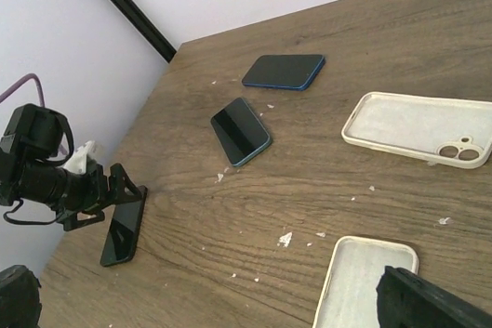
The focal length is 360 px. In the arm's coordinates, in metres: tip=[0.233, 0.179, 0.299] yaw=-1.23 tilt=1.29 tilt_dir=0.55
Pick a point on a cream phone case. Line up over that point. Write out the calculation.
Cream phone case: pixel (452, 132)
Going straight down, the gripper lands: below the picture
Error right in the picture ≈ 0.117 m
Error up in the picture ≈ 0.242 m
Picture right, in the arm's axes = (cos(yaw), sin(yaw)) = (cos(-1.23), sin(-1.23)) = (0.334, -0.942)
Picture up, in the arm's axes = (-sin(yaw), cos(yaw)) = (0.942, 0.334)
Move = error right × picture right + error up × picture up = 0.117 × (0.334, -0.942) + 0.242 × (0.942, 0.334) = (0.267, -0.029) m
Target = tip + move = (0.233, 0.179) + (0.267, -0.029) = (0.500, 0.150) m
Distance to move = √(0.267² + (-0.029)²) = 0.269 m
Already lined up (within 0.02 m)? 0.269 ≥ 0.02, so no
